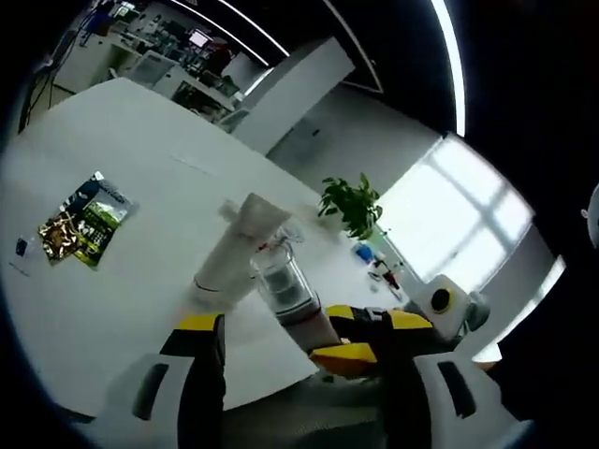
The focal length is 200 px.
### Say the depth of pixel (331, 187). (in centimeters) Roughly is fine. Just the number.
114

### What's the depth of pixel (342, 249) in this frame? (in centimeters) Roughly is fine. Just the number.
104

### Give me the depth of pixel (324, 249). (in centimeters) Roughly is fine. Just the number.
84

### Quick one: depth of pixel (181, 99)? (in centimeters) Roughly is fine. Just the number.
278

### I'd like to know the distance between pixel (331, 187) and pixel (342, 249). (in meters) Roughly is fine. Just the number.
0.36

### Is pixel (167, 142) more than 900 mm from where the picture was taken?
No

